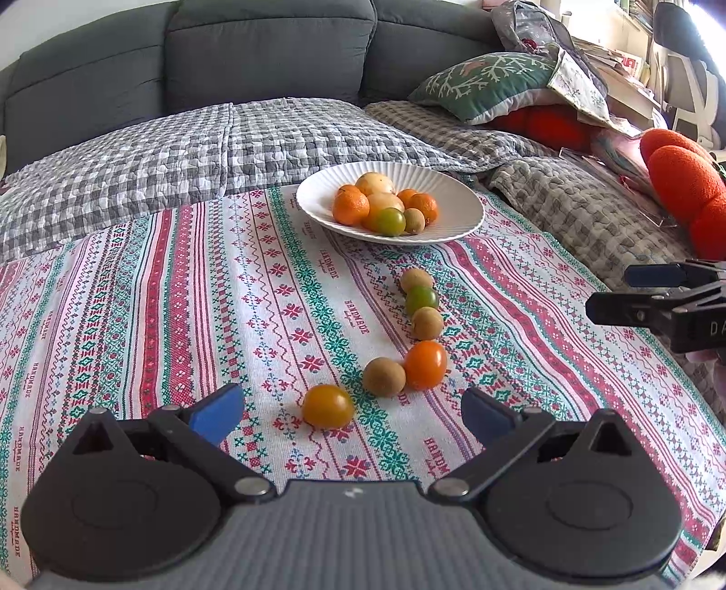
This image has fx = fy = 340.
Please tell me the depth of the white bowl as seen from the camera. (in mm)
about 372 mm
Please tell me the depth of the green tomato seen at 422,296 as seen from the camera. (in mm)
about 273 mm
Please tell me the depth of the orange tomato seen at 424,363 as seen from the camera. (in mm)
about 219 mm
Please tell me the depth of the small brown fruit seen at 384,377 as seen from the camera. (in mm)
about 216 mm
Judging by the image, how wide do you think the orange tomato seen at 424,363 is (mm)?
about 31 mm
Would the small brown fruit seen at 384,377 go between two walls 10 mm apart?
nope
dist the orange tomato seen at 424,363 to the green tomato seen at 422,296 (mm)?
about 72 mm
